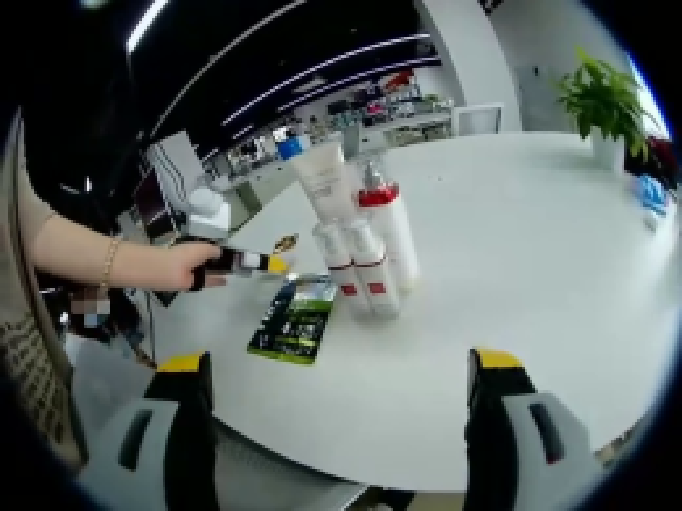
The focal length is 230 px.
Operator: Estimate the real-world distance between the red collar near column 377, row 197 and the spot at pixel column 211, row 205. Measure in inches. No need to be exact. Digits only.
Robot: 9
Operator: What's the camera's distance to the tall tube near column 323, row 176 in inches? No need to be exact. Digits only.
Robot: 9
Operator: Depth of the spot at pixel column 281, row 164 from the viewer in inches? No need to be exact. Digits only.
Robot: 103
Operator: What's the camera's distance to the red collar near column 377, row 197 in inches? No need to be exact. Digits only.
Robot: 8
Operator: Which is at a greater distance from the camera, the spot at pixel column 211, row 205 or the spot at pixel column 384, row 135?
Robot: spot at pixel column 384, row 135
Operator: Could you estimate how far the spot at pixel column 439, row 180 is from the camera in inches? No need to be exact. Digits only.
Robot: 20
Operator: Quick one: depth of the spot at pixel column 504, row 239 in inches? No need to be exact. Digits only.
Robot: 10
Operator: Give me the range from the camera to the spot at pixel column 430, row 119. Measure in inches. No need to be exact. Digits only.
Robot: 82
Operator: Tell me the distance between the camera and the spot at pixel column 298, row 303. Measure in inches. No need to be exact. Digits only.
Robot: 12
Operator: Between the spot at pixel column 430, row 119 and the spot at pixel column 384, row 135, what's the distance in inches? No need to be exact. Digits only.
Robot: 24
